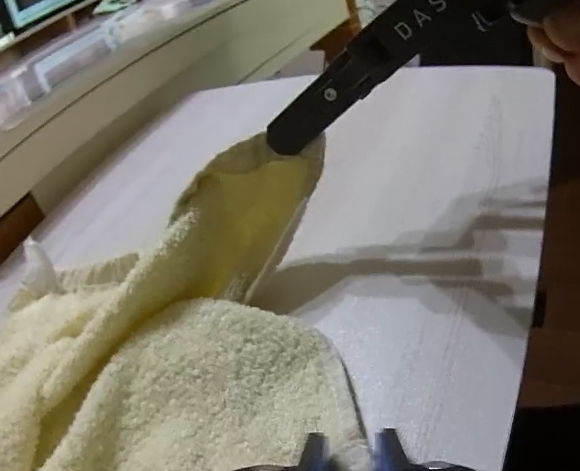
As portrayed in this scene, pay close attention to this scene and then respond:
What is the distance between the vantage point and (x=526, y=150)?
29.3cm

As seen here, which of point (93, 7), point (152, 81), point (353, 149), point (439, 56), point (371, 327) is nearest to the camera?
point (371, 327)

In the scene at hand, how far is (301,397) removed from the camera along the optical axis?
18.4cm

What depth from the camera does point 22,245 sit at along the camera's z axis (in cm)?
39.9

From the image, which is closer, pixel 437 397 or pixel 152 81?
pixel 437 397

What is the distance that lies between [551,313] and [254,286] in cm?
92.0

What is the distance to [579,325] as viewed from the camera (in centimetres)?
91.4

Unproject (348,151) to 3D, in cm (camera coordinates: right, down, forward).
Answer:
(3.9, -5.8, 34.6)

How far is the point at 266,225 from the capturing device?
0.231 metres

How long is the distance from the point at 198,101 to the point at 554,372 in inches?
30.50

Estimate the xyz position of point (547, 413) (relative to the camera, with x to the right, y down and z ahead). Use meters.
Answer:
(0.178, 0.119, 0.309)

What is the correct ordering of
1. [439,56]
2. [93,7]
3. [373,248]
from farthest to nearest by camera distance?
[93,7] → [439,56] → [373,248]

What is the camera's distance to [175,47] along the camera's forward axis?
1.886 feet

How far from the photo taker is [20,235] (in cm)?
42.4

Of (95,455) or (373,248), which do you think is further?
(373,248)

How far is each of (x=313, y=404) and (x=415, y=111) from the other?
26.1 cm

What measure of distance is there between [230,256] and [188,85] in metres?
0.446

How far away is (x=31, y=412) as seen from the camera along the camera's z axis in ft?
0.653

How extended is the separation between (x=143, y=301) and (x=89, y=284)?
0.098m

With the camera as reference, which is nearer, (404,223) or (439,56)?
(404,223)

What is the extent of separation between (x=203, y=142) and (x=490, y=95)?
237 mm

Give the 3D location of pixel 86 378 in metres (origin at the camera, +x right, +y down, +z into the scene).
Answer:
(-0.091, 0.059, 0.208)

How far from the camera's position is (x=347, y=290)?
0.234m
